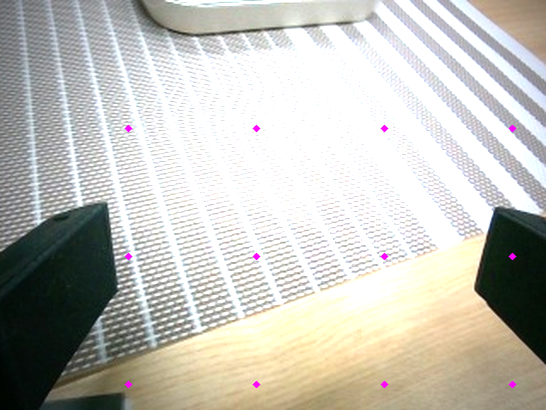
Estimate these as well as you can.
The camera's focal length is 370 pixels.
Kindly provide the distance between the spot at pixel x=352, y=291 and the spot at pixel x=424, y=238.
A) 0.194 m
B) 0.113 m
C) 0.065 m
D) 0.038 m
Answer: D
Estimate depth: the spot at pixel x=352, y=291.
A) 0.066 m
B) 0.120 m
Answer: B
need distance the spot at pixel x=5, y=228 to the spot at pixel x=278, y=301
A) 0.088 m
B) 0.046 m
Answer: A
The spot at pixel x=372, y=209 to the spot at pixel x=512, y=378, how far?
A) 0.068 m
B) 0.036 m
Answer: A
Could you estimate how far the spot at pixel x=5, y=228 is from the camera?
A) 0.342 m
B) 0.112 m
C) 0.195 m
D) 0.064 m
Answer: B
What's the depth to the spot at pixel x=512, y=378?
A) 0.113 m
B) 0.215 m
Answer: A
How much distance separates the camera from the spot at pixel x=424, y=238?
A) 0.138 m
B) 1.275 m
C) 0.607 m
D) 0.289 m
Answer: A
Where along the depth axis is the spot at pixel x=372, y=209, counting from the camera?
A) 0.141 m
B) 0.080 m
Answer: A
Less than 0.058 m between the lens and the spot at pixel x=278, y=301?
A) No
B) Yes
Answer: A
